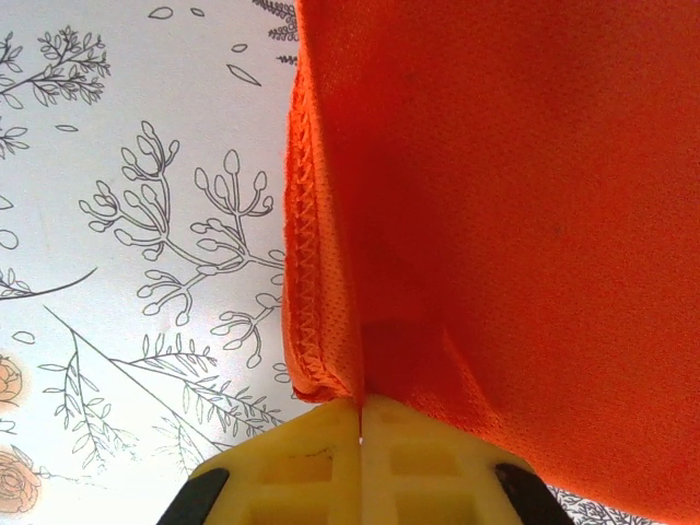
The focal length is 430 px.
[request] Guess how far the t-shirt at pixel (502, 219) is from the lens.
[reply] Approximately 105 millimetres.
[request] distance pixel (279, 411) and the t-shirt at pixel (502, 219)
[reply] Approximately 84 millimetres.
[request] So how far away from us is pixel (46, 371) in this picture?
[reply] Approximately 130 millimetres.
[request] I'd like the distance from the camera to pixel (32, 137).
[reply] Approximately 112 millimetres.
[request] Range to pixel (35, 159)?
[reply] Approximately 113 millimetres.
